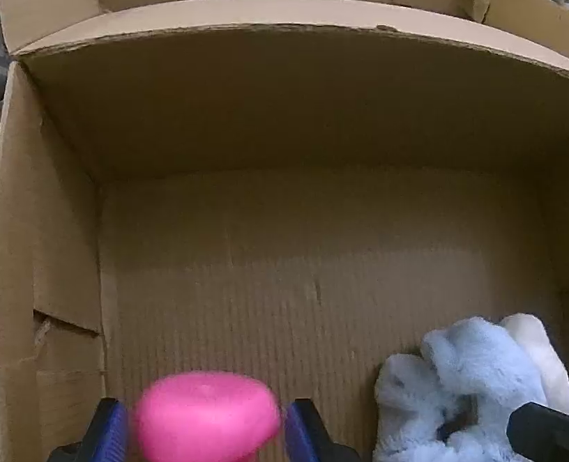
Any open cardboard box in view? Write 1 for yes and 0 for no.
1
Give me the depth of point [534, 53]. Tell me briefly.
0.161 m from the camera.
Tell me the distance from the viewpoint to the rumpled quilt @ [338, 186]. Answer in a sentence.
This photo doesn't show any rumpled quilt.
